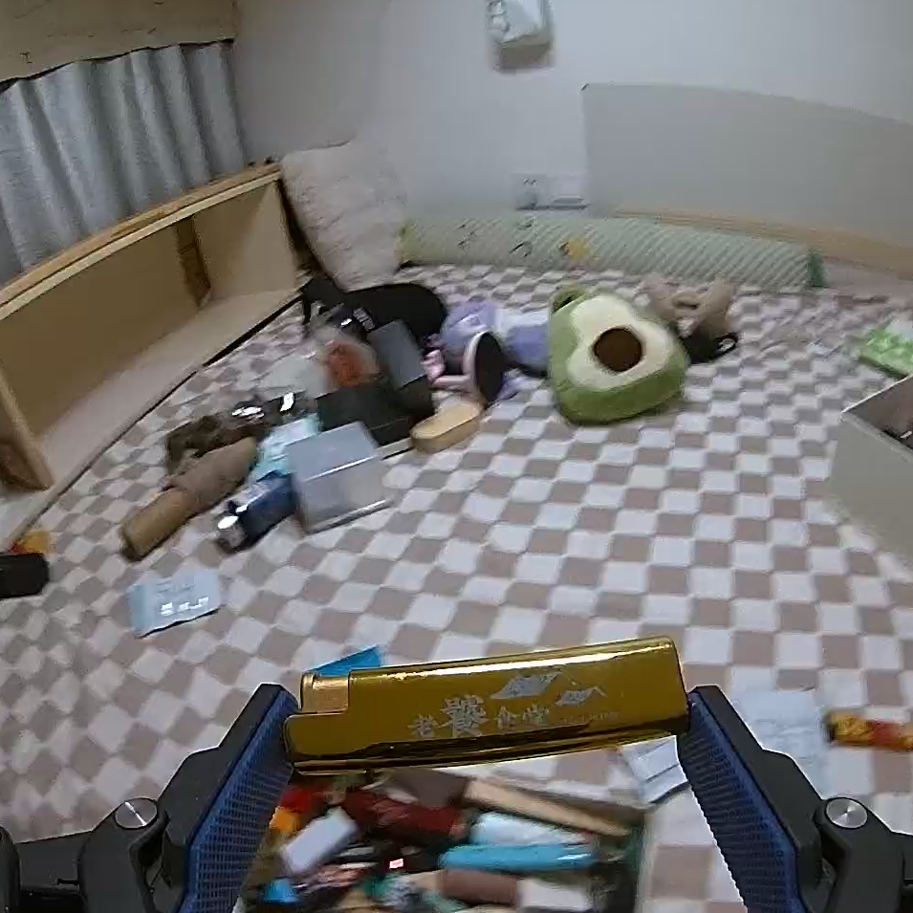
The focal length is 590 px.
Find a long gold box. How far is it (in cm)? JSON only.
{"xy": [487, 708], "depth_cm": 10.6}
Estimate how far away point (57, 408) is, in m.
0.852
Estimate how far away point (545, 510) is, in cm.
60.8
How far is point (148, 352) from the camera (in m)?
1.009
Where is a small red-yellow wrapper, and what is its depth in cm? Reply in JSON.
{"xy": [874, 729], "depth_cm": 35.5}
